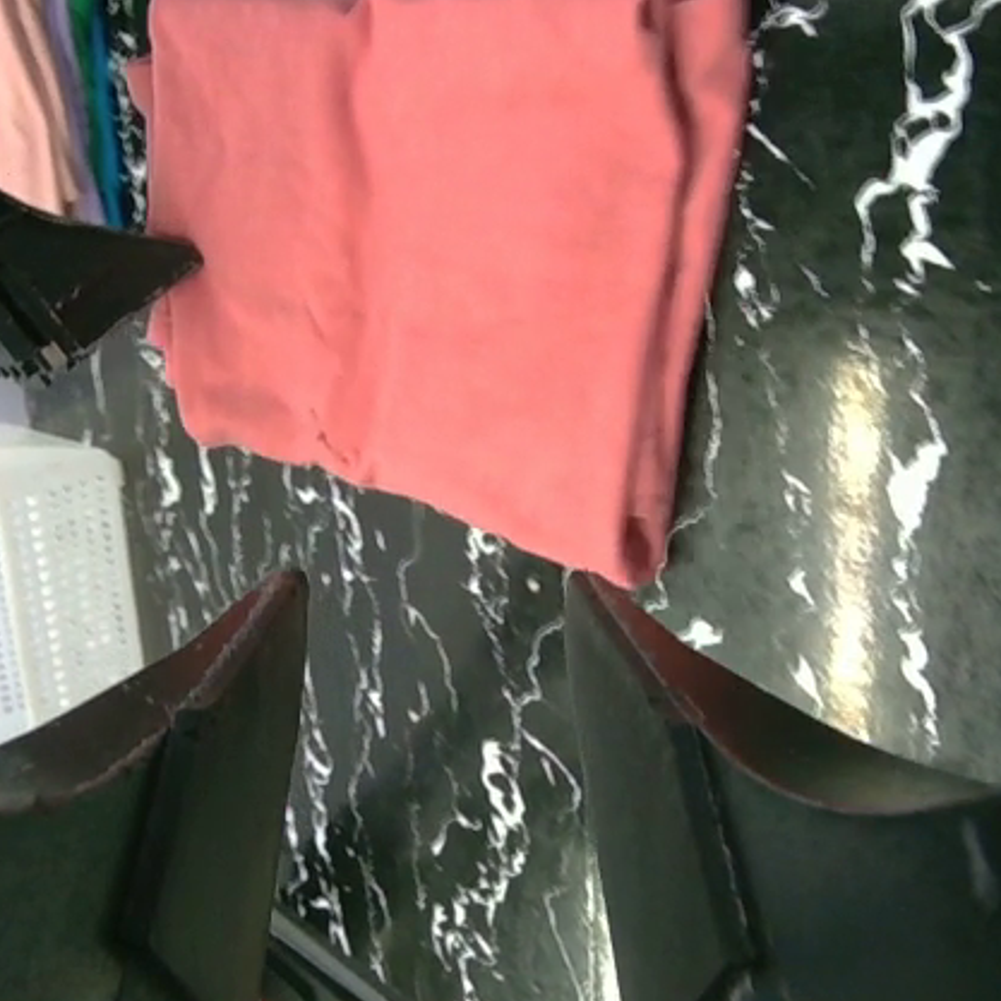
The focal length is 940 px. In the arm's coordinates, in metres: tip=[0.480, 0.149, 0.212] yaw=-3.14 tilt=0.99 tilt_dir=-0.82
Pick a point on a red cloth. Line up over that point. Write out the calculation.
Red cloth: pixel (447, 198)
Spot straight below the gripper: (915, 429)
Error right in the image ≈ -0.168 m
Error up in the image ≈ 0.075 m
Image right, in the arm's axes = (cos(yaw), sin(yaw)) = (cos(-3.14), sin(-3.14)) = (-1.000, -0.002)
Image up, in the arm's axes = (-sin(yaw), cos(yaw)) = (0.002, -1.000)
Move = error right * image right + error up * image up = -0.168 * (-1.000, -0.002) + 0.075 * (0.002, -1.000) = (0.168, -0.075) m
Goal = tip + move = (0.480, 0.149) + (0.168, -0.075) = (0.648, 0.074) m
Length of the move = sqrt(0.168^2 + (-0.075)^2) = 0.184 m
Lined up already (within 0.02 m)? 0.184 >= 0.02, so no
